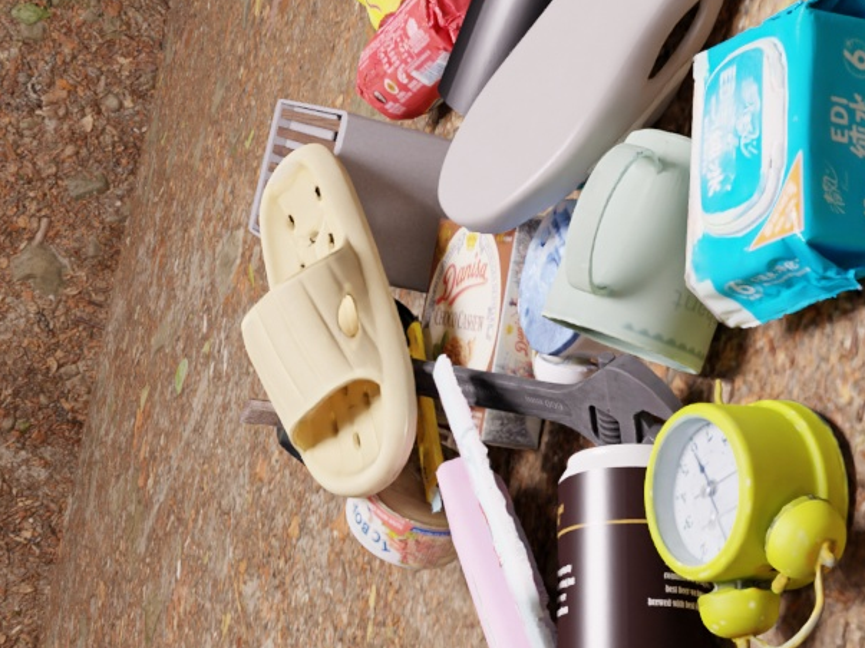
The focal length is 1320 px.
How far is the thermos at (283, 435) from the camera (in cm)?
101.5
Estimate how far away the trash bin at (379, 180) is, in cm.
104.1
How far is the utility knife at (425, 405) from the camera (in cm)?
86.2
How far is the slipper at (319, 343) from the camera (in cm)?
84.4
